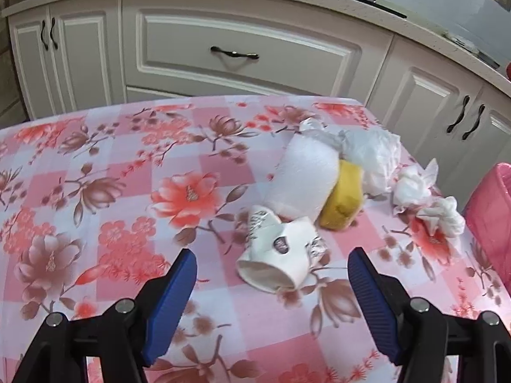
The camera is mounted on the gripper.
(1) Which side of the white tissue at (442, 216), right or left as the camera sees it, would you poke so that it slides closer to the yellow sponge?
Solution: Right.
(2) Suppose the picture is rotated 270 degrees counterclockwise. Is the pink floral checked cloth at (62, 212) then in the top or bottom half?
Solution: Top.
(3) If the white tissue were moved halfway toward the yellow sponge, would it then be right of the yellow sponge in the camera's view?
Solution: Yes.
